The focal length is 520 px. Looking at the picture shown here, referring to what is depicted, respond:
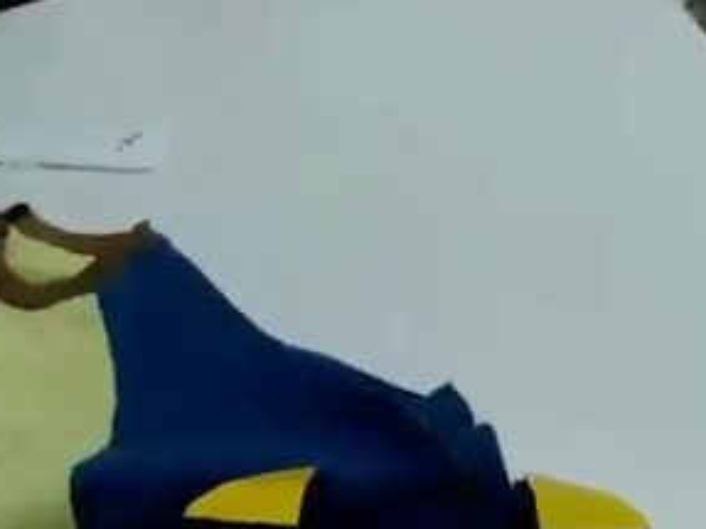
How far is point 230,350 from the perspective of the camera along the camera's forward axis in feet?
0.682

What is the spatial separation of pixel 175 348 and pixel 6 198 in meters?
0.237

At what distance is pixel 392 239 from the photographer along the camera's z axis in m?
0.256

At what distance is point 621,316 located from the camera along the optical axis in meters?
0.205

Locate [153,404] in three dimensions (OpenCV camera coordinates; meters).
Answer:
(-0.080, 0.056, 0.192)

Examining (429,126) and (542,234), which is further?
(429,126)

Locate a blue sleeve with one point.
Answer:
(306,453)

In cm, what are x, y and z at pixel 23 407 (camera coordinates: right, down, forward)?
(-14.8, 6.4, 19.3)

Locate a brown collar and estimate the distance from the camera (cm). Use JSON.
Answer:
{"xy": [47, 257], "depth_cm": 26.4}

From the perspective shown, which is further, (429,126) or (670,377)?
(429,126)

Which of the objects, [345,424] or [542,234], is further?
[542,234]

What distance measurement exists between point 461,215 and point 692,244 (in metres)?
0.125

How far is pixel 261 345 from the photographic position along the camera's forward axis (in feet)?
0.680

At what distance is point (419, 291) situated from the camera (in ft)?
0.751

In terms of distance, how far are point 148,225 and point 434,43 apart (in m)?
0.305

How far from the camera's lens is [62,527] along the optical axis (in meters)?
0.129

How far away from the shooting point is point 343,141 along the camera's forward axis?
12.83 inches

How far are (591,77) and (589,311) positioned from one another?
0.253 m

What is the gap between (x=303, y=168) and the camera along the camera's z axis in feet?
1.006
